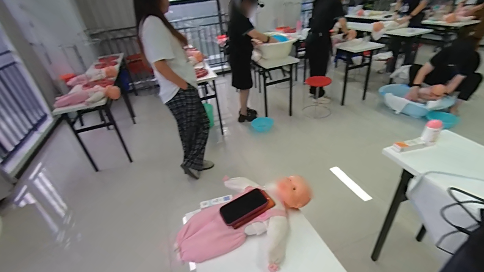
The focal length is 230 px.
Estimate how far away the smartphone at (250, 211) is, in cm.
77.3
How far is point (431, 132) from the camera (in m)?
1.04
